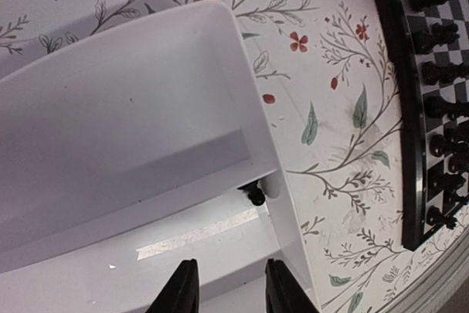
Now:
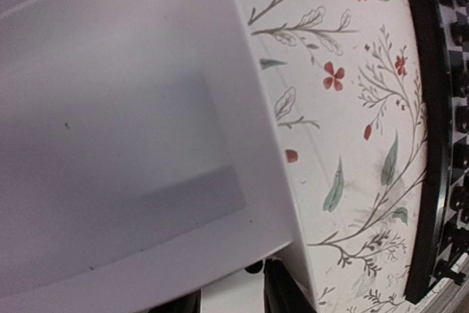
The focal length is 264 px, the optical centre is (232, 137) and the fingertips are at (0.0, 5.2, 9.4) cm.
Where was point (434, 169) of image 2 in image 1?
[409, 118]
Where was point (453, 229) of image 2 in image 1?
[438, 174]
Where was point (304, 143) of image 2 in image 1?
[278, 90]
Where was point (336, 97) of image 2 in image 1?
[302, 57]
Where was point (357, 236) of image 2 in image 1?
[338, 170]
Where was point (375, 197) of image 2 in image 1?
[350, 137]
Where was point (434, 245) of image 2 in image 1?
[420, 189]
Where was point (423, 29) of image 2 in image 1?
[382, 1]
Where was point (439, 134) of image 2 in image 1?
[406, 86]
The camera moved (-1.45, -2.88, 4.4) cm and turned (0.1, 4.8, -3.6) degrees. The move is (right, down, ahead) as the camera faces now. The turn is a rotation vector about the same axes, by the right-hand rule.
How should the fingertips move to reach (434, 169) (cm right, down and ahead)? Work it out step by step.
In image 1: (409, 118)
Lens distortion: too large to triangulate
Estimated depth ≈ 14.2 cm
Right of the camera ≈ 13.8 cm
Down from the camera ≈ 2.2 cm
From the fingertips = (right, down, depth) − fingertips = (13.8, 2.2, 14.2) − (0.0, 5.2, 9.4) = (13.8, -3.0, 4.8) cm
Between the fingers? no
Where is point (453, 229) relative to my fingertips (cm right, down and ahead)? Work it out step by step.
In image 1: (438, 174)
Lens distortion: too large to triangulate
Estimated depth ≈ 14.6 cm
Right of the camera ≈ 17.3 cm
Down from the camera ≈ 7.1 cm
From the fingertips = (right, down, depth) − fingertips = (17.3, 7.1, 14.6) − (0.0, 5.2, 9.4) = (17.3, 1.9, 5.2) cm
Between the fingers? no
